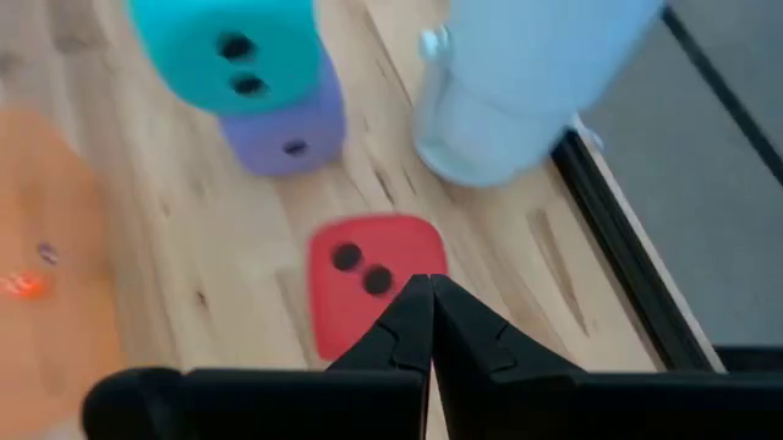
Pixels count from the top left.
- lateral and vertical end effector move to the teal die at 233,48: 8cm to the left; 7cm up
- the red die at 371,251 distance from fingertips: 11cm
- the purple die at 286,139 lateral offset from jaws: 8cm to the left
- forward reach from the gripper tips to the purple die at 286,139: 17cm
- end effector approach offset of the teal die at 233,48: 10cm
- Hand cam up/down from the gripper axis for the purple die at 286,139: up
